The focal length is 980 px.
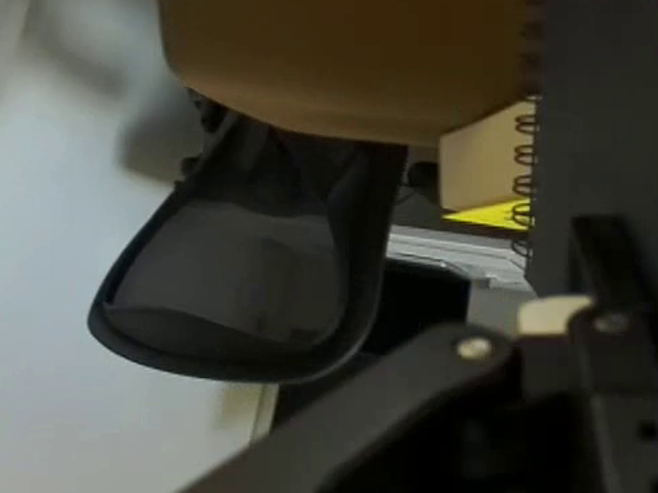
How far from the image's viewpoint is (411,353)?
0.12 meters

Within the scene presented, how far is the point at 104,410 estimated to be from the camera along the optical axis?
2279mm

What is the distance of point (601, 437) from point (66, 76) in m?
2.07

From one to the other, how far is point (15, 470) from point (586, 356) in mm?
2143

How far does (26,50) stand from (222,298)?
2.607ft

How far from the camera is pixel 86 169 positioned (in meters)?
2.14

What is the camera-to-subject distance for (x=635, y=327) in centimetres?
12.3

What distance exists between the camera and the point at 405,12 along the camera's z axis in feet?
1.38

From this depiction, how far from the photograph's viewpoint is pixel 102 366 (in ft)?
7.41

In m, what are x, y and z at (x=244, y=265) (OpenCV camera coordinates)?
(-0.121, 0.026, 1.478)

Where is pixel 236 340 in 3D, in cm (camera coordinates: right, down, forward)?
(-13.0, 13.4, 146.3)

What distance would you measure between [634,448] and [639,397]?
0.40 inches

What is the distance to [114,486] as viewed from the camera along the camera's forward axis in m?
2.33

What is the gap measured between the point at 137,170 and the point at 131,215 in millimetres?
104

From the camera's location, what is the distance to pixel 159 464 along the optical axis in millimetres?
2428

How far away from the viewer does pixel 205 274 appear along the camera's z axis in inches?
58.67

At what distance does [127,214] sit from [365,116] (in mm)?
1835

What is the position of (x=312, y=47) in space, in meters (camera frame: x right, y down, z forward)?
(-0.007, -0.094, 0.462)
